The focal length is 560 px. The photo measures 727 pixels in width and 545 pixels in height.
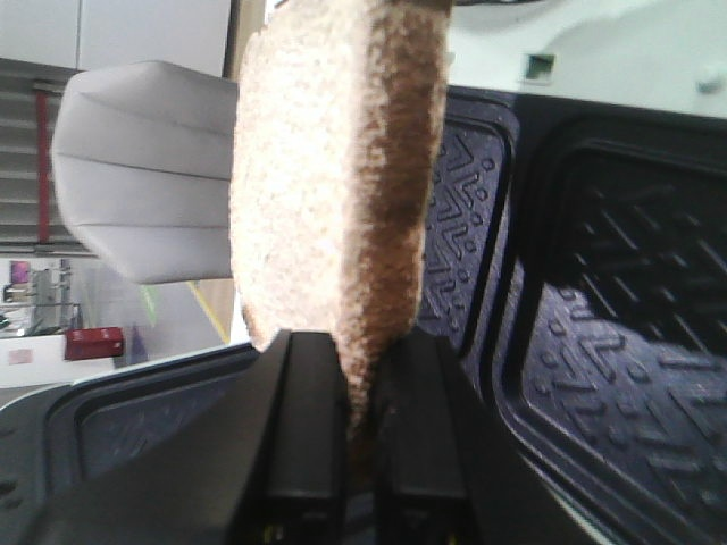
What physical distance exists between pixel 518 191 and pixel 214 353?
0.182m

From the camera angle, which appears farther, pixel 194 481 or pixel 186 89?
pixel 186 89

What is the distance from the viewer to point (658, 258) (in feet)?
0.594

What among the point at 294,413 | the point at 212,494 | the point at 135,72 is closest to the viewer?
the point at 212,494

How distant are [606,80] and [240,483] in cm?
18.2

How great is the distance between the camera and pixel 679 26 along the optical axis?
0.173 m

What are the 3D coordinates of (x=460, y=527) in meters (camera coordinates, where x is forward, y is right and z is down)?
(0.073, 0.012, 0.036)

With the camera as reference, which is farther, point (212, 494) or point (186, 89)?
point (186, 89)

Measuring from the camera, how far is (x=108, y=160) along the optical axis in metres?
1.256

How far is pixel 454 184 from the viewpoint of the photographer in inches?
10.28

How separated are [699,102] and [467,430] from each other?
138 millimetres

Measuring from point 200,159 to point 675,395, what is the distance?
1251 millimetres

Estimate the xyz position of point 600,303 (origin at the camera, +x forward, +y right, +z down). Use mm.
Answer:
(199, 84, 20)

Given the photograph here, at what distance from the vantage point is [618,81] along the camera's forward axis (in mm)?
190

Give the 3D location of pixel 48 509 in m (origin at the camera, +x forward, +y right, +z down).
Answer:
(0.061, -0.035, 0.029)

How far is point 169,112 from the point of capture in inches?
47.15

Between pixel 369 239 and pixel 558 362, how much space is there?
142 mm

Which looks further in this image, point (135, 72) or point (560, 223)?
point (135, 72)

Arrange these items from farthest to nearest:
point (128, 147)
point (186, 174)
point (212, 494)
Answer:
point (186, 174) > point (128, 147) > point (212, 494)

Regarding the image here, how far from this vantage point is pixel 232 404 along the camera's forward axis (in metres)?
0.085

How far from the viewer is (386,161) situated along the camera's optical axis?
98mm

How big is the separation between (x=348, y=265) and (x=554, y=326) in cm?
13.8

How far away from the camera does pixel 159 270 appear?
1259 millimetres
